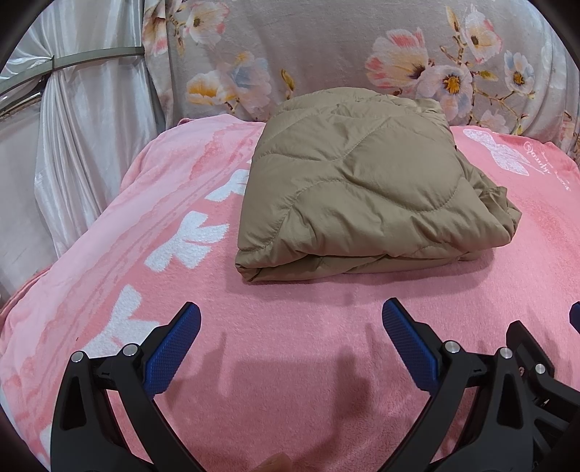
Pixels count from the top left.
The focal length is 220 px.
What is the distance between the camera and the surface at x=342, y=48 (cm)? Around 40.1cm
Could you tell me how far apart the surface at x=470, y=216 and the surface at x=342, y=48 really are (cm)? Around 53.8cm
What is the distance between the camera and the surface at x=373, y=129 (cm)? Around 17.8cm
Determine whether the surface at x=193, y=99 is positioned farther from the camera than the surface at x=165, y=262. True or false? True
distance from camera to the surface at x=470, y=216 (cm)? Around 11.7cm
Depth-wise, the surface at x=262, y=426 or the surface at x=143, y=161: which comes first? The surface at x=262, y=426
